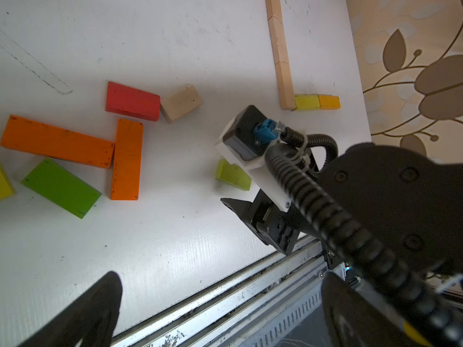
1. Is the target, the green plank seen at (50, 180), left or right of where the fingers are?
left
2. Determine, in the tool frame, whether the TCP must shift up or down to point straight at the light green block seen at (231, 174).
down
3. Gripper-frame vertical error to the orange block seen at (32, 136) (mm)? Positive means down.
-27
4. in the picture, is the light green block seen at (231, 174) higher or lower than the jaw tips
higher
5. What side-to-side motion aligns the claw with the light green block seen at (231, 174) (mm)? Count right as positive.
16
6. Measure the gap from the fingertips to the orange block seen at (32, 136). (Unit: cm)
21.9
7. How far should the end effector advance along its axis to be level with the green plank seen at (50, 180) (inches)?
4.2
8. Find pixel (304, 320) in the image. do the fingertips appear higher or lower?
higher
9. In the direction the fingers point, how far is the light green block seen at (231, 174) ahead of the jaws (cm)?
21.1
